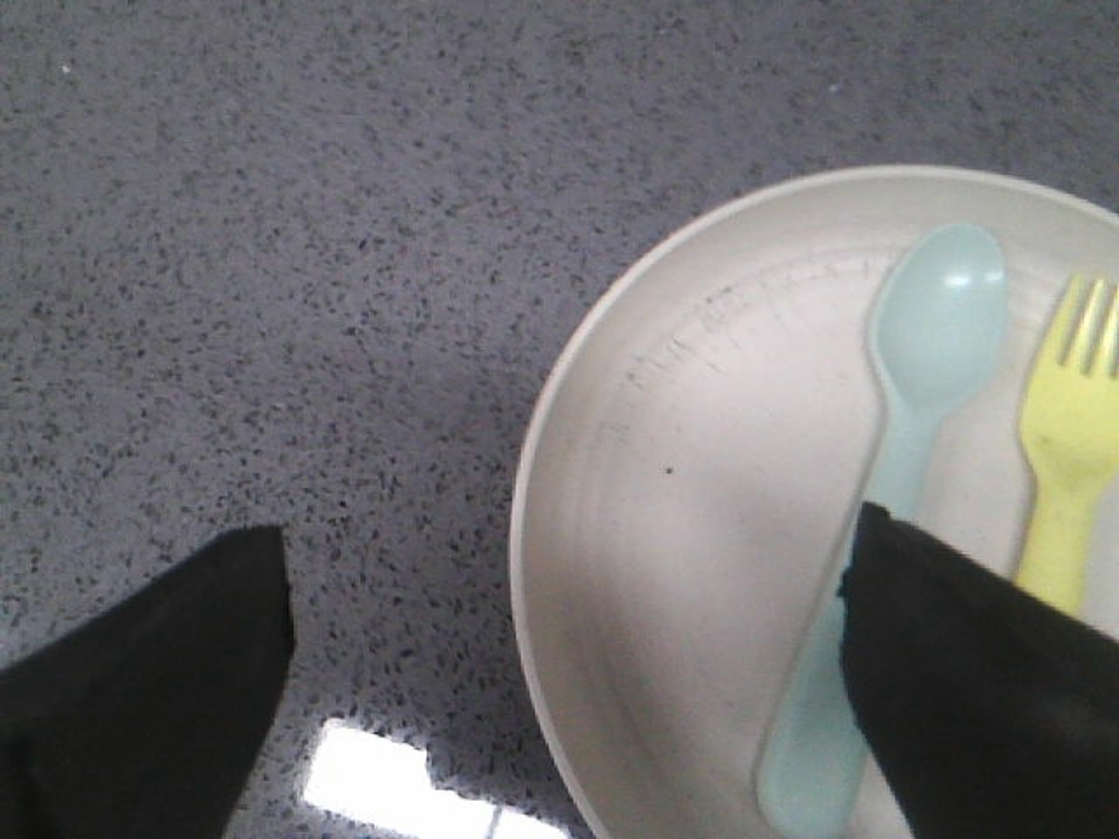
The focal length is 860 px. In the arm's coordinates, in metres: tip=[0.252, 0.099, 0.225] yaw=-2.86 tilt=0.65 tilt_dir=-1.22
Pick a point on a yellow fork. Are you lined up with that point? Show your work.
Yellow fork: at (1067, 439)
Where the gripper would land if lowered vertically: (568, 635)
Offset right in the image ≈ 0.127 m
Offset up in the image ≈ 0.052 m
Image right, in the arm's axes = (cos(yaw), sin(yaw)) = (cos(-2.86), sin(-2.86)) = (-0.961, -0.278)
Image up, in the arm's axes = (-sin(yaw), cos(yaw)) = (0.278, -0.961)
Move = offset right * image right + offset up * image up = 0.127 * (-0.961, -0.278) + 0.052 * (0.278, -0.961) = (-0.108, -0.085) m
Target = tip + move = (0.252, 0.099) + (-0.108, -0.085) = (0.144, 0.014) m
Distance to move = sqrt((-0.108)^2 + (-0.085)^2) = 0.137 m
Lined up (within 0.02 m)? 0.137 >= 0.02, so no
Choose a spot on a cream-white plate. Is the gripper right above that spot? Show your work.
Cream-white plate: at (700, 526)
Where the gripper would land if lowered vertically: (568, 635)
Offset right in the image ≈ 0.034 m
Offset up in the image ≈ 0.029 m
Image right, in the arm's axes = (cos(yaw), sin(yaw)) = (cos(-2.86), sin(-2.86)) = (-0.961, -0.278)
Image up, in the arm's axes = (-sin(yaw), cos(yaw)) = (0.278, -0.961)
Move = offset right * image right + offset up * image up = 0.034 * (-0.961, -0.278) + 0.029 * (0.278, -0.961) = (-0.025, -0.037) m
Target = tip + move = (0.252, 0.099) + (-0.025, -0.037) = (0.227, 0.062) m
Distance to move = sqrt((-0.025)^2 + (-0.037)^2) = 0.045 m
Lined up (within 0.02 m)? 0.045 >= 0.02, so no
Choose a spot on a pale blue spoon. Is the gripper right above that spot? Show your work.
Pale blue spoon: at (910, 455)
Where the gripper would land if lowered vertically: (568, 635)
Offset right in the image ≈ 0.087 m
Offset up in the image ≈ 0.047 m
Image right, in the arm's axes = (cos(yaw), sin(yaw)) = (cos(-2.86), sin(-2.86)) = (-0.961, -0.278)
Image up, in the arm's axes = (-sin(yaw), cos(yaw)) = (0.278, -0.961)
Move = offset right * image right + offset up * image up = 0.087 * (-0.961, -0.278) + 0.047 * (0.278, -0.961) = (-0.071, -0.069) m
Target = tip + move = (0.252, 0.099) + (-0.071, -0.069) = (0.181, 0.030) m
Distance to move = sqrt((-0.071)^2 + (-0.069)^2) = 0.099 m
Lined up (within 0.02 m)? 0.099 >= 0.02, so no
